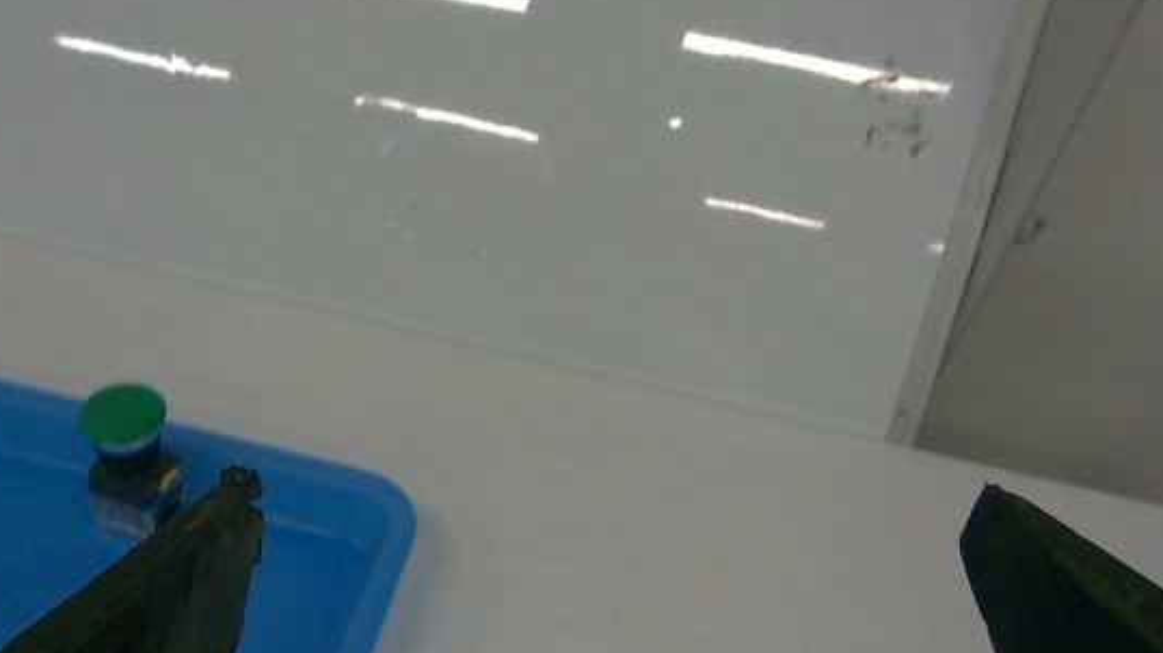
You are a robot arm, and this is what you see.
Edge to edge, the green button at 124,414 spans 3.8 centimeters.
